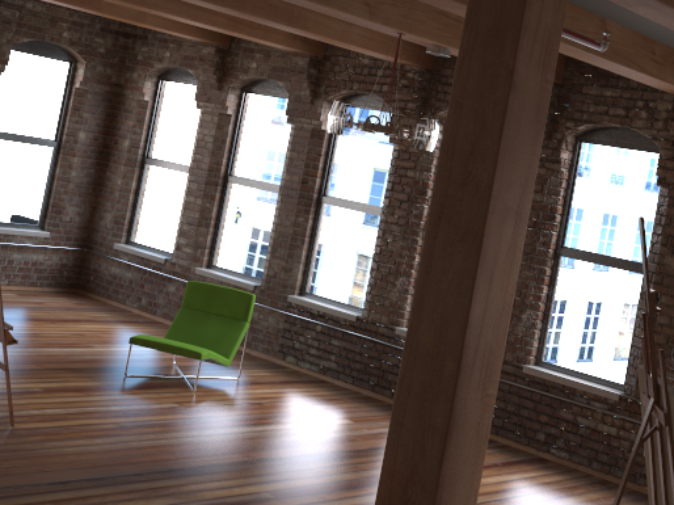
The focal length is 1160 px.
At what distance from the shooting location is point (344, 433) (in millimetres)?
9495

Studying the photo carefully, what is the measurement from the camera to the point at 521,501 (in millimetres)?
8328

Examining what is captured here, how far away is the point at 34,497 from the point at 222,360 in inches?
145

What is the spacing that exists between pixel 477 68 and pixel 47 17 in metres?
9.76

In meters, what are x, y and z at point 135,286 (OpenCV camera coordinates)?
(-2.27, 0.37, 13.69)

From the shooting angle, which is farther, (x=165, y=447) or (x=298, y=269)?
(x=298, y=269)

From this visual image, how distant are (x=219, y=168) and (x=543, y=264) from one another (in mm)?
4396

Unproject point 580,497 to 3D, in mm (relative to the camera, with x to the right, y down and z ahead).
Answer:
(1804, 1811, 8694)

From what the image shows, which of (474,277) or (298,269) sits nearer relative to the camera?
(474,277)

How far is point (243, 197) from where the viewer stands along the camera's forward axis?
1281 centimetres

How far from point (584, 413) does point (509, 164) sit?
18.0ft

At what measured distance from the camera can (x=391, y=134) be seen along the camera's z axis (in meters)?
8.07

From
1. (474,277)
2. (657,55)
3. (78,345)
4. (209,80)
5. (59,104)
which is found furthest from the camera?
(59,104)

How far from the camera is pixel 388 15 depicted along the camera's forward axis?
8.15m

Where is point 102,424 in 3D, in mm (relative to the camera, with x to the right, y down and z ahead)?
(-1630, 1192, 8602)

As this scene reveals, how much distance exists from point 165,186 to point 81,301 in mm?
1602

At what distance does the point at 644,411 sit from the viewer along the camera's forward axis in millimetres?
4510

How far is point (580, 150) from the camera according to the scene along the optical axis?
32.6ft

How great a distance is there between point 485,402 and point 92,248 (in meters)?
10.2

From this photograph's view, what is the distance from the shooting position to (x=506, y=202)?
4.56 m

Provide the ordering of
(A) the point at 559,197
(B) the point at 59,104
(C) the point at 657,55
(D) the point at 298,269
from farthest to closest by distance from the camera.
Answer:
(B) the point at 59,104
(D) the point at 298,269
(A) the point at 559,197
(C) the point at 657,55

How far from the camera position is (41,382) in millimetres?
9555

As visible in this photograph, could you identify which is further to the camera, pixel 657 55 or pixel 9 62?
pixel 9 62
